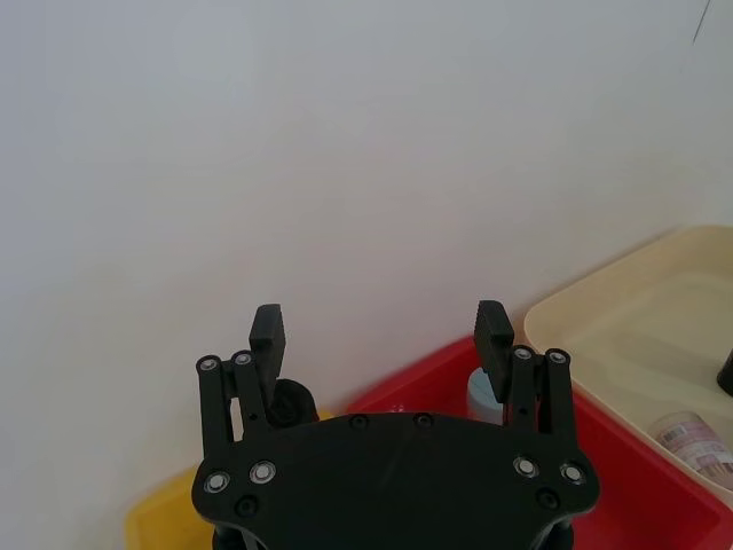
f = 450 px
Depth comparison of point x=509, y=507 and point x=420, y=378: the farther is point x=420, y=378.
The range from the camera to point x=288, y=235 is 30 centimeters.
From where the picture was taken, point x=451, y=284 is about 42 centimeters away.
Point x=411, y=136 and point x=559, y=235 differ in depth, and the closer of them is point x=411, y=136.
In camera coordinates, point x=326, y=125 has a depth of 29 centimeters.
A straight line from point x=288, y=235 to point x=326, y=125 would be 8 centimeters long.
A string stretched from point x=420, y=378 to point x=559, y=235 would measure 22 centimeters.
